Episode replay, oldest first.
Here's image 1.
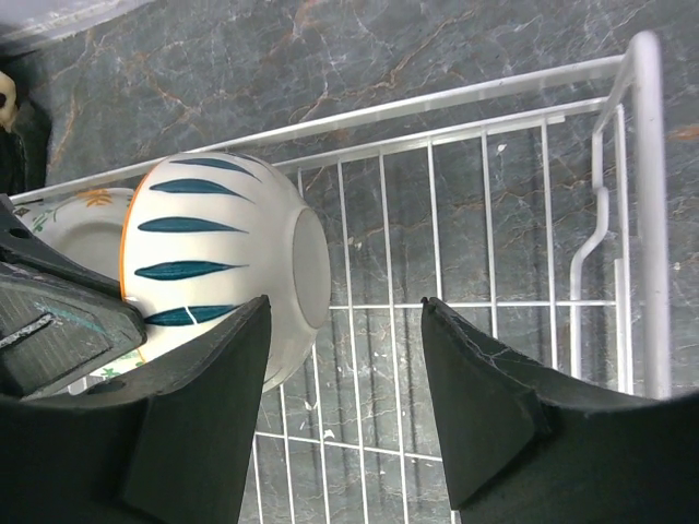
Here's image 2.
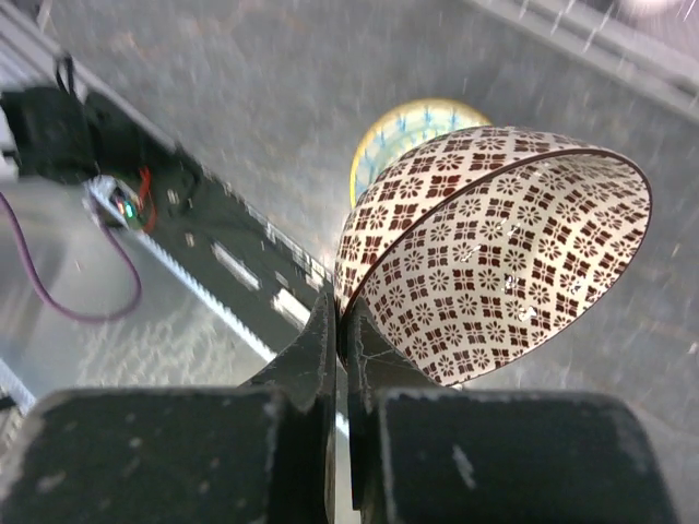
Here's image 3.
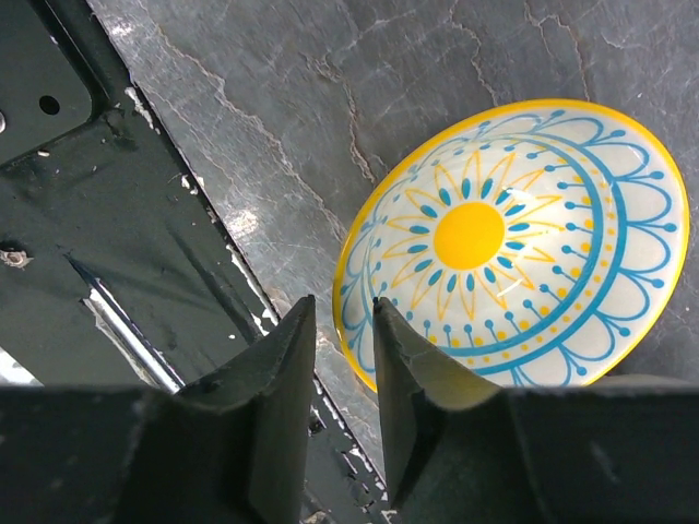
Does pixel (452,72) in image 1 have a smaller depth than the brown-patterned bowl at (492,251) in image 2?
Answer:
No
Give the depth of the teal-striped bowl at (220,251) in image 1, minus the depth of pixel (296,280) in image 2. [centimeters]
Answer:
-31.0
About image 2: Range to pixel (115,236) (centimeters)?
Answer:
54.2
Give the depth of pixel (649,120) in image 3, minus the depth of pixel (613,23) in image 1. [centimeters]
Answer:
-3.5
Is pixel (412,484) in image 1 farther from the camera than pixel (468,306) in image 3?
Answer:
Yes
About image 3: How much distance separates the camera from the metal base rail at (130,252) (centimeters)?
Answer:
17.8
